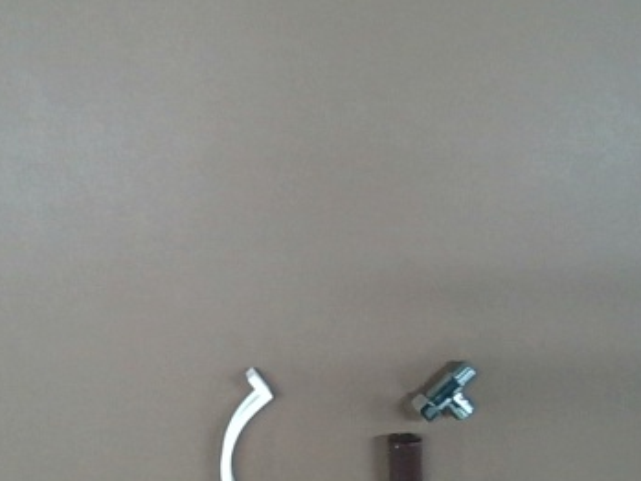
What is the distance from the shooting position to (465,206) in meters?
0.624

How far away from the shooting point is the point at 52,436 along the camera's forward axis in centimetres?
59.8

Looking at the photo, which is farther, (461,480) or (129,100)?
(461,480)

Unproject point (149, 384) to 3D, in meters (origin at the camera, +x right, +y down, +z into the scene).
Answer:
(-0.149, 0.126, 0.604)

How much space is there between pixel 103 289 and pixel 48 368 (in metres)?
0.085

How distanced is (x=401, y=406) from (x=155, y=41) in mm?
377

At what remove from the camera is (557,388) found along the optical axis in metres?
0.637

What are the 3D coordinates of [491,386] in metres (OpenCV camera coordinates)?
(0.149, 0.129, 0.632)

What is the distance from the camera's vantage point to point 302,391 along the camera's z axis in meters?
0.617

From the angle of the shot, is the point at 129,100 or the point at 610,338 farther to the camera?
the point at 610,338

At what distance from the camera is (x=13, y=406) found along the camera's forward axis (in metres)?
0.594

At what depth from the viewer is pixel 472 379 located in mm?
629

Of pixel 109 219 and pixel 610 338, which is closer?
pixel 109 219

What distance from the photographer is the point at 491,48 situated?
24.43 inches

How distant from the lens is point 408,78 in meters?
0.615

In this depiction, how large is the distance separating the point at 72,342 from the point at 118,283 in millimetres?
66

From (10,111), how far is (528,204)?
17.58 inches
